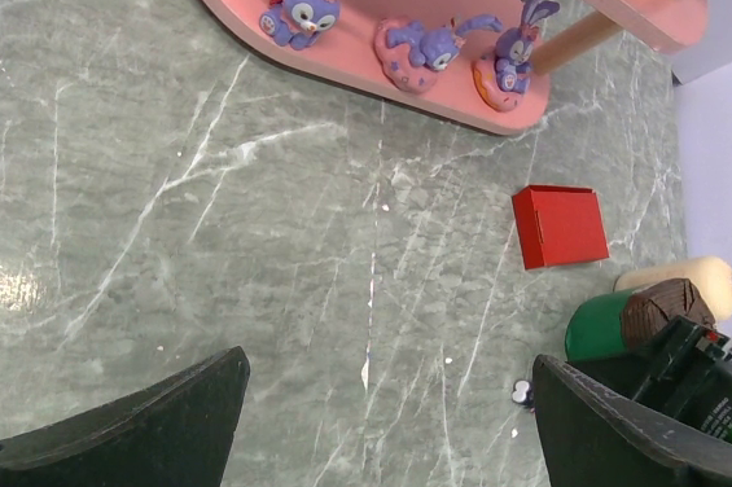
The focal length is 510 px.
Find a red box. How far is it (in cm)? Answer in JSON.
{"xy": [557, 218], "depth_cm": 54.0}
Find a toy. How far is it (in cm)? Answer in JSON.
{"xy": [301, 13], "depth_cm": 32.2}
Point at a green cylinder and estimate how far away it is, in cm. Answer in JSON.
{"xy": [595, 328], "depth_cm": 52.7}
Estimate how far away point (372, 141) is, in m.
0.430
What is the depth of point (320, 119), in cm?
40.0
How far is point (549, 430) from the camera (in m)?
0.130
